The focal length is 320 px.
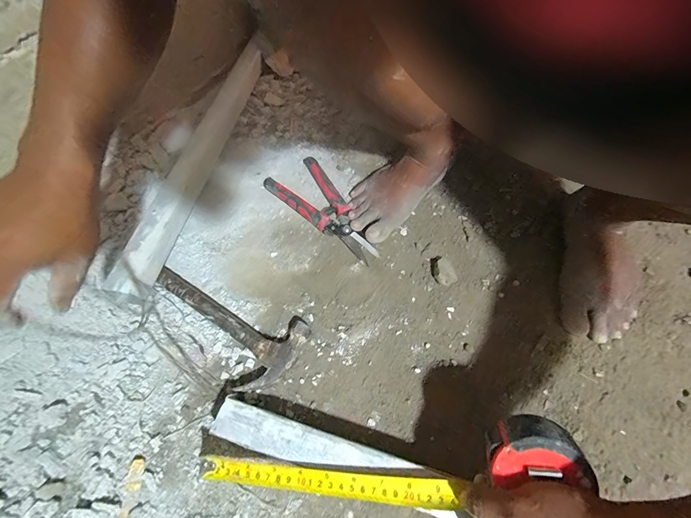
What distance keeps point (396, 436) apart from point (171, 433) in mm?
248

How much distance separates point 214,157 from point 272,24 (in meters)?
0.336

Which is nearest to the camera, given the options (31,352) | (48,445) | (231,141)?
(48,445)

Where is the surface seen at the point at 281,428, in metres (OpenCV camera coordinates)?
(-0.064, 0.169, 0.318)

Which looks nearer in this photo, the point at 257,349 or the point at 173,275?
the point at 257,349

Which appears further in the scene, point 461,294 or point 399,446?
point 461,294

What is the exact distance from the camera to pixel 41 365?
0.385 meters

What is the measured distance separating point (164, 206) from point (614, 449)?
62.2 cm

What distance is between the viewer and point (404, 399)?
372 millimetres

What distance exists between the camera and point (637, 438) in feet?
1.176

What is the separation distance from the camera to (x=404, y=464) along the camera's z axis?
0.304 m

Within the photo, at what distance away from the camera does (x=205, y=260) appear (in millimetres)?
458

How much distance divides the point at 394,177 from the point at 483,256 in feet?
0.594

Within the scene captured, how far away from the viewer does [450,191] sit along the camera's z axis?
54.5 centimetres

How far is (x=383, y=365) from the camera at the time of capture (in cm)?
39.1

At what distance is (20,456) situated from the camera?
33.7 cm

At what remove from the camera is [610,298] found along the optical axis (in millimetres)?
417

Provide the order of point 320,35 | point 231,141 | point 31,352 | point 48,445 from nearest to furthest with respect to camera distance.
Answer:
point 48,445 → point 31,352 → point 231,141 → point 320,35

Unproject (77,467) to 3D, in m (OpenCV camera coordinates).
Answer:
(-0.280, 0.218, 0.332)

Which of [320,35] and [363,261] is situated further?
[320,35]

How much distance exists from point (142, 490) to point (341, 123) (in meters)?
0.616

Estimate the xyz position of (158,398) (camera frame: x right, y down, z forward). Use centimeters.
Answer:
(-21.5, 16.0, 36.6)

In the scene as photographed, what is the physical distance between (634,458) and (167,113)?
841mm
